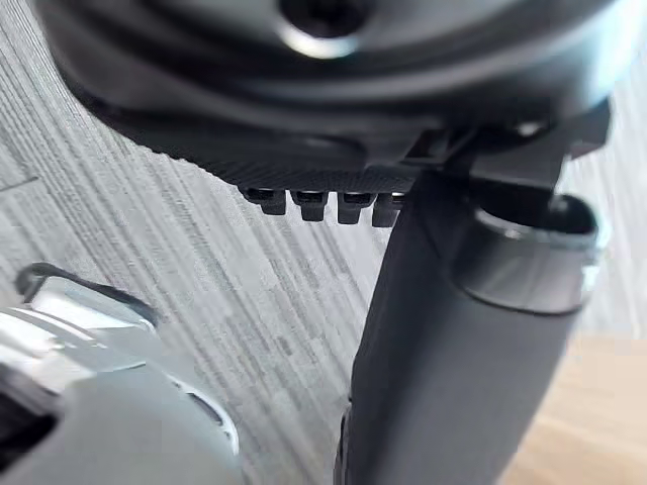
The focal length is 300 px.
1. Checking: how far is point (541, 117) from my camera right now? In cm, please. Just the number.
4.4
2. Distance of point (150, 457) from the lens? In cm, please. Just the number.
18.8
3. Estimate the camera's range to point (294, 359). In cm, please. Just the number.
64.9
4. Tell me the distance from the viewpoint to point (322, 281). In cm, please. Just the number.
68.6
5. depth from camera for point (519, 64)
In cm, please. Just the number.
3.9
